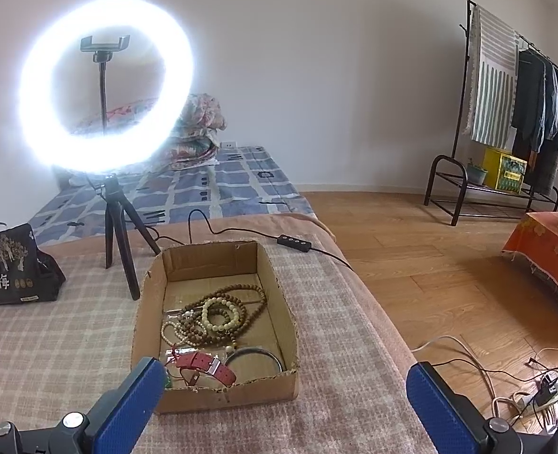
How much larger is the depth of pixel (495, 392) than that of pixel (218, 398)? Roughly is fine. 32 cm more distance.
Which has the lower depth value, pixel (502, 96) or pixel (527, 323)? Pixel (527, 323).
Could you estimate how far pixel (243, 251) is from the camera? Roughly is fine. Roughly 47 cm.
